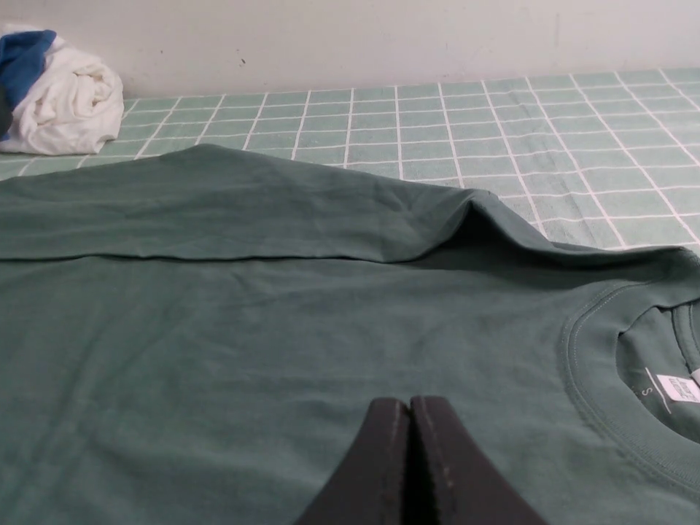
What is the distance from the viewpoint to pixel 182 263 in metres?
0.45

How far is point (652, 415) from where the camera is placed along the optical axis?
0.30 m

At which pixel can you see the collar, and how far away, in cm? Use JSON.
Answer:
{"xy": [637, 364], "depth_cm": 32.5}

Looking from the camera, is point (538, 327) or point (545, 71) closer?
point (538, 327)

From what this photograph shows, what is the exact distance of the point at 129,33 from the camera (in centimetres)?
73.5

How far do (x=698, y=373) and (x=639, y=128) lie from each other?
12.85 inches

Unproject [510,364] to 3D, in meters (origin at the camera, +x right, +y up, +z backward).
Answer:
(0.083, -0.053, -0.338)

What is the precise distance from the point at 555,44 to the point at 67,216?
1.694 ft

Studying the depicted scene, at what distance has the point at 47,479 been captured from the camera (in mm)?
302

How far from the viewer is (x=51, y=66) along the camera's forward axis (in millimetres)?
689

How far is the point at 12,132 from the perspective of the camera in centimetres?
64.7

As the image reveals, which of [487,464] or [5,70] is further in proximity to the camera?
[5,70]

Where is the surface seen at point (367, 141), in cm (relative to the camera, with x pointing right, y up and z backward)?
(1.6, 11.2, -61.1)

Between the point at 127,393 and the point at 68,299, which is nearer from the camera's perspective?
the point at 127,393

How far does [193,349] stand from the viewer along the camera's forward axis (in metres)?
0.37

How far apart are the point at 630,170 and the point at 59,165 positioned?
48.9 cm

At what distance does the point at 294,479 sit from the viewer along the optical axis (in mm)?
289

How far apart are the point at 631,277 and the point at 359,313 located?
0.536 ft
